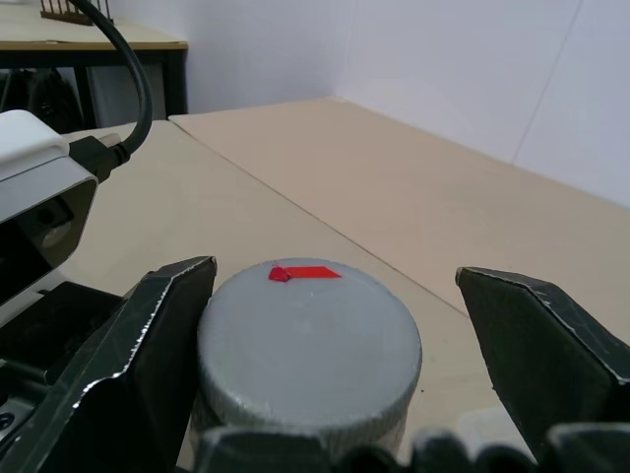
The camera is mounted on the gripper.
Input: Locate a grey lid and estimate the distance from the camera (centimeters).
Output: column 307, row 340, 7.3cm
